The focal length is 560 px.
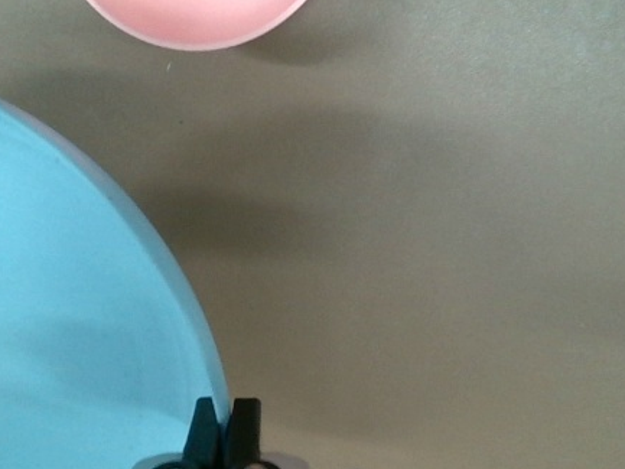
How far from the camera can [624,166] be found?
30.0 centimetres

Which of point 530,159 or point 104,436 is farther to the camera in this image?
point 530,159

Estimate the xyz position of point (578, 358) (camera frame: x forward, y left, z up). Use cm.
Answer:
(33.8, -15.3, -7.2)

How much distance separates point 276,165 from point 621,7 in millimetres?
186

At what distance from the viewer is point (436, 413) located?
0.357 metres

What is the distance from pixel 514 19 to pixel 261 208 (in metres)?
0.163

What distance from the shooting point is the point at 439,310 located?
0.334 m

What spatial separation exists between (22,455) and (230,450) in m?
0.124

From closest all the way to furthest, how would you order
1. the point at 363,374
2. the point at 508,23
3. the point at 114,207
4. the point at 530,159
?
the point at 114,207 < the point at 508,23 < the point at 530,159 < the point at 363,374

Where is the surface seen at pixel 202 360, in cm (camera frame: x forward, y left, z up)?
(14.9, 3.0, -3.4)

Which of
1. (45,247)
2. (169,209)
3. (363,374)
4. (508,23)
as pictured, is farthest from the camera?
(363,374)

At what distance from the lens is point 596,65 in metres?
0.285

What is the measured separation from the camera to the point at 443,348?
342 mm

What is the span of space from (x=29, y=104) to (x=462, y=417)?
324 mm

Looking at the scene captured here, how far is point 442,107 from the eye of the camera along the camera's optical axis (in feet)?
0.973

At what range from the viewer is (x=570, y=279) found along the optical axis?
0.322m

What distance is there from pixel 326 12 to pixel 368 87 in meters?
0.044

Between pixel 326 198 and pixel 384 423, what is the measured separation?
0.153m

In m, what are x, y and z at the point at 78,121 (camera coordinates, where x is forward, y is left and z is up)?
(0.314, 0.136, 0.066)

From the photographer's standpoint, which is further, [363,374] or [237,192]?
[363,374]

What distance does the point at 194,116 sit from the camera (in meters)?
0.308

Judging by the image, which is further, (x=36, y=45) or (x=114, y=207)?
(x=36, y=45)

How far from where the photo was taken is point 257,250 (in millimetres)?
331
